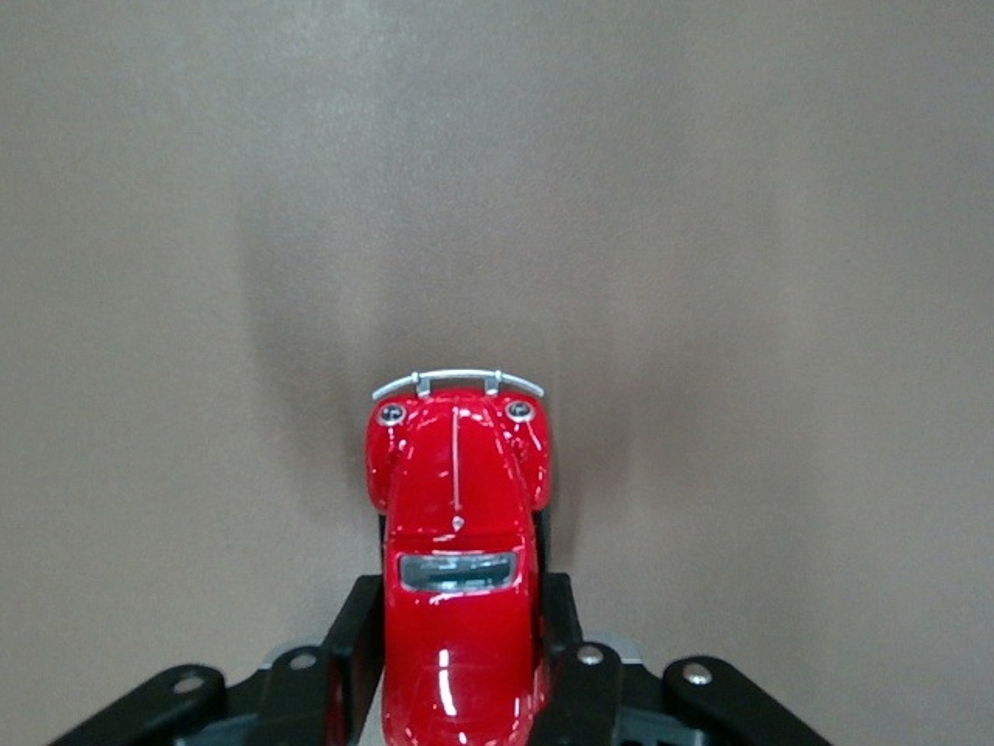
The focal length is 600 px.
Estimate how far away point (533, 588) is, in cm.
14.3
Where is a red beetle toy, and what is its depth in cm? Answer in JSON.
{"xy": [457, 457], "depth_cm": 14.1}
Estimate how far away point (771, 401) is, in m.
0.163
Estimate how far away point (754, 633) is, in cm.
17.2
